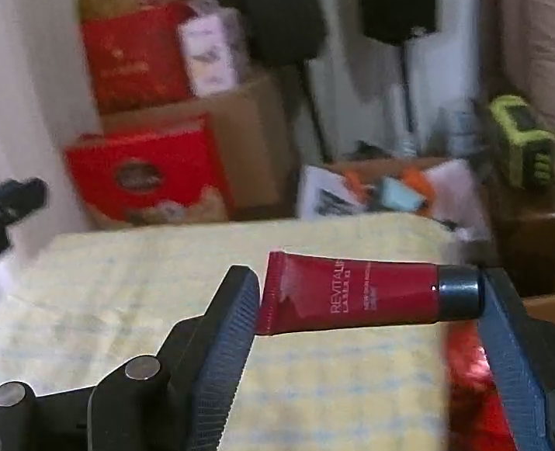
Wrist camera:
The surface at (247, 400) is how far from the camera?
0.424 metres.
What's the z-distance of the surface at (380, 80) from the camera?
1.248 metres.
Roughly how far is the surface at (533, 284) from the surface at (284, 83) in the actual scene?
0.831 metres.
Distance from camera to the surface at (251, 318): does it exceed 0.2 metres? Write 1 for yes and 0 for no.
0
